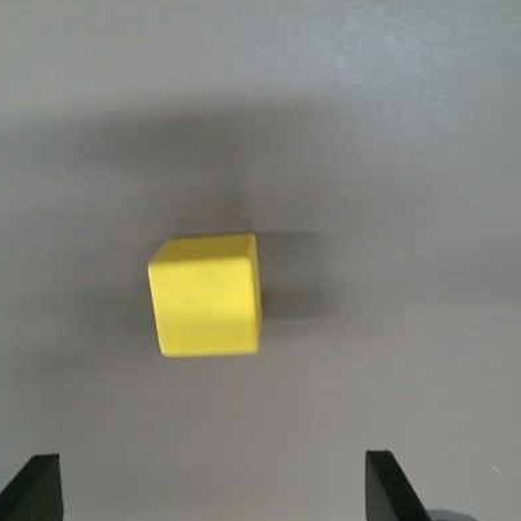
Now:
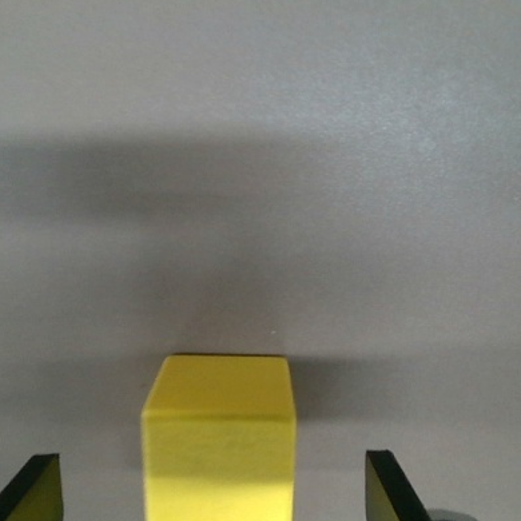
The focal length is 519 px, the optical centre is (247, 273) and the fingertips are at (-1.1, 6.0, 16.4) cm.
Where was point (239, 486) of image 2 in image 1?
[218, 313]
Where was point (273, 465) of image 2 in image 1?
[240, 296]
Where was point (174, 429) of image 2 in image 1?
[169, 274]
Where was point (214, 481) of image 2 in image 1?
[201, 311]
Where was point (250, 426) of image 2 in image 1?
[221, 269]
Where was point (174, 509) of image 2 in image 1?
[176, 333]
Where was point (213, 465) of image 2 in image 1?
[198, 300]
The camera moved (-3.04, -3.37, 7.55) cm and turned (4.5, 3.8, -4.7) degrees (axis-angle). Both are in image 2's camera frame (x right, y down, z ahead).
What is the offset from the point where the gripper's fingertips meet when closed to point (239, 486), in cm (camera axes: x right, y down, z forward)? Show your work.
Same point in image 1: (218, 313)
Lens distortion: small
Without the rotation = (218, 313) rotated by (-4.5, -3.8, 4.7) degrees = (178, 351)
Shift in y = 351 − 486 = -135 px
Pixels from centre = 351 − 273 = 78 px
Depth = (focal length × move down − pixels from centre × move ahead) / shift = (519 × (-3.37) − 78 × 7.55) / (-135) = (-1749.03 − 588.9) / (-135) = -2337.93 / (-135) = 17.3 cm
Right of the camera = (x − centre x) × depth / focal length = (239 − 247) × 17.3 / 519 = -0.3 cm
Down from the camera = (y − centre y) × depth / focal length = (486 − 273) × 17.3 / 519 = 7.1 cm
From the fingertips = (right, down, depth) − fingertips = (-0.3, 7.1, 17.3) − (-1.1, 6.0, 16.4) = (0.8, 1.1, 0.9) cm
Is that point where the fingertips would close? maybe
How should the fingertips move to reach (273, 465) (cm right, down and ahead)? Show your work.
Same point in image 1: (240, 296)
Lens distortion: small
Without the rotation = (240, 296) rotated by (-4.5, -3.8, 4.7) degrees = (202, 335)
Shift in y = 335 − 465 = -130 px
Pixels from centre = 335 − 273 = 62 px
Depth = (focal length × move down − pixels from centre × move ahead) / shift = (519 × (-3.37) − 62 × 7.55) / (-130) = (-1749.03 − 468.1) / (-130) = -2217.13 / (-130) = 17.1 cm
Right of the camera = (x − centre x) × depth / focal length = (273 − 247) × 17.1 / 519 = 0.9 cm
Down from the camera = (y − centre y) × depth / focal length = (465 − 273) × 17.1 / 519 = 6.3 cm
From the fingertips = (right, down, depth) − fingertips = (0.9, 6.3, 17.1) − (-1.1, 6.0, 16.4) = (2.0, 0.3, 0.7) cm
Is that point where the fingertips would close? maybe
